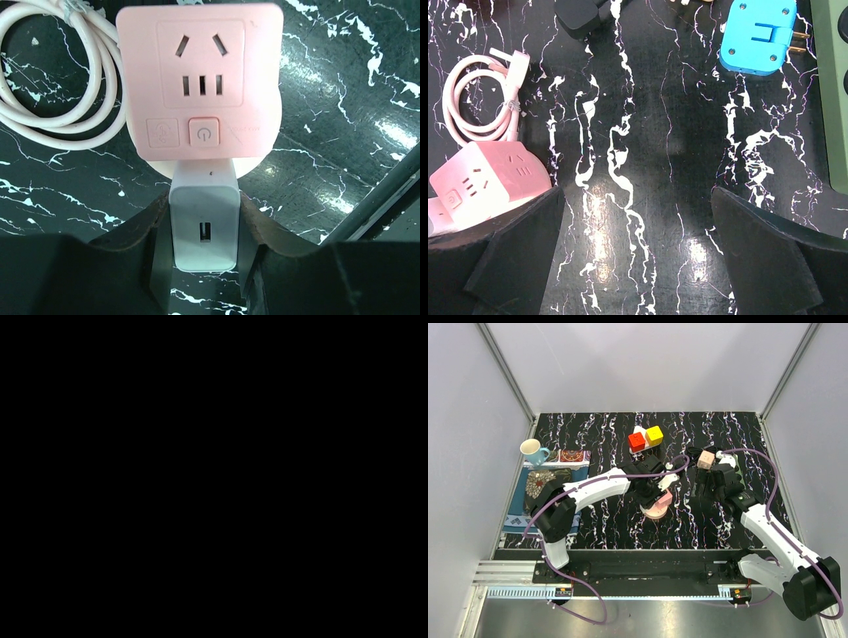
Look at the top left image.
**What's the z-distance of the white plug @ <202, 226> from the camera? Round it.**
Measured from the camera, the white plug @ <202, 226> is 5 inches away.

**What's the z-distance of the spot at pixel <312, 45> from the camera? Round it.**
Measured from the camera, the spot at pixel <312, 45> is 7 inches away.

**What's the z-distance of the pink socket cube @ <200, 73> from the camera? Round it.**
Measured from the camera, the pink socket cube @ <200, 73> is 4 inches away.

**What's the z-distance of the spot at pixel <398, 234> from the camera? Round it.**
Measured from the camera, the spot at pixel <398, 234> is 10 inches away.

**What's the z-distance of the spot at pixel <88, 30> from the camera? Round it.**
Measured from the camera, the spot at pixel <88, 30> is 6 inches away.

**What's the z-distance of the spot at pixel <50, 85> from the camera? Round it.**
Measured from the camera, the spot at pixel <50, 85> is 7 inches away.

